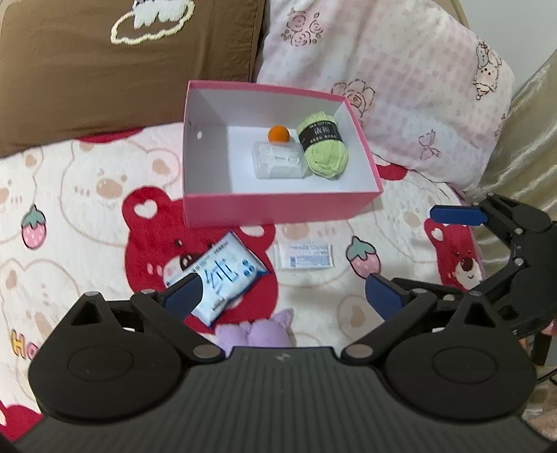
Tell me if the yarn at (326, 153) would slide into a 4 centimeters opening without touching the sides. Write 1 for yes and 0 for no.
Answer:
0
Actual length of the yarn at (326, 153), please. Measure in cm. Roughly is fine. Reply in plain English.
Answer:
Along its longest axis, the yarn at (326, 153) measures 12 centimeters.
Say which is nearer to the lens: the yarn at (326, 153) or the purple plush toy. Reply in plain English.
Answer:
Depth-wise, of the yarn at (326, 153) and the purple plush toy, the nearer is the purple plush toy.
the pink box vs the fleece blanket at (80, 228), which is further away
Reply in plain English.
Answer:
Of the two, the pink box and the fleece blanket at (80, 228), the farther is the pink box.
